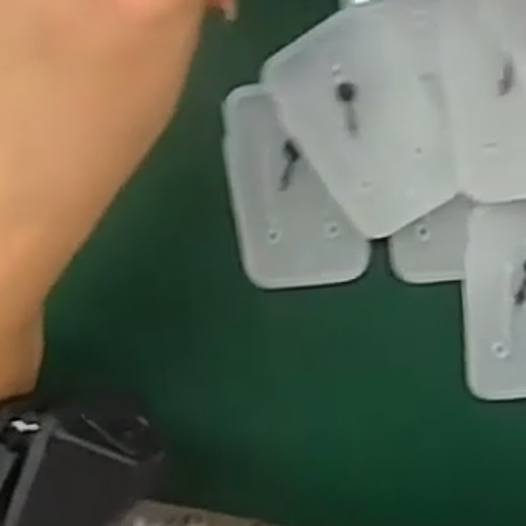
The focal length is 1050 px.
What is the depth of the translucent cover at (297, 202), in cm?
35.8
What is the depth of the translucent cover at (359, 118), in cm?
34.4
